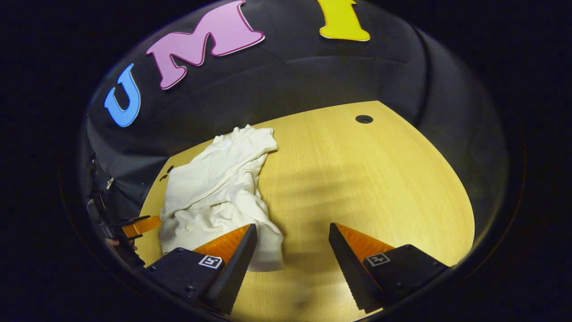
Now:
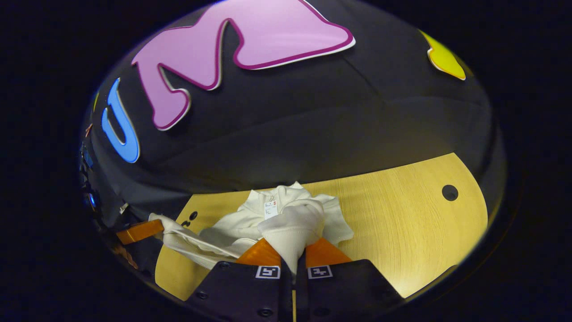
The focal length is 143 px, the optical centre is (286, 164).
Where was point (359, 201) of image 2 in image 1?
[287, 128]
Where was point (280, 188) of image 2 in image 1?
[236, 129]
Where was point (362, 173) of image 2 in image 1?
[291, 114]
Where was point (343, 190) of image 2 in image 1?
[278, 124]
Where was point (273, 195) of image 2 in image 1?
[230, 135]
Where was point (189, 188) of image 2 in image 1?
[168, 147]
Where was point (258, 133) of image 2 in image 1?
[219, 87]
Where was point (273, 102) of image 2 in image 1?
[227, 69]
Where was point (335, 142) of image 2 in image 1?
[263, 89]
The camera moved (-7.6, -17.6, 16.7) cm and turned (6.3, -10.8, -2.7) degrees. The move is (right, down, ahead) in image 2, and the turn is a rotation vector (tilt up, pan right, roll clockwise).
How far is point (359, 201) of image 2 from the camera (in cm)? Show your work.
In image 1: (287, 128)
Lens distortion: too large to triangulate
Estimated depth ≈ 29.3 cm
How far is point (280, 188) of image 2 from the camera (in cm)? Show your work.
In image 1: (236, 129)
Lens distortion: too large to triangulate
Estimated depth ≈ 39.5 cm
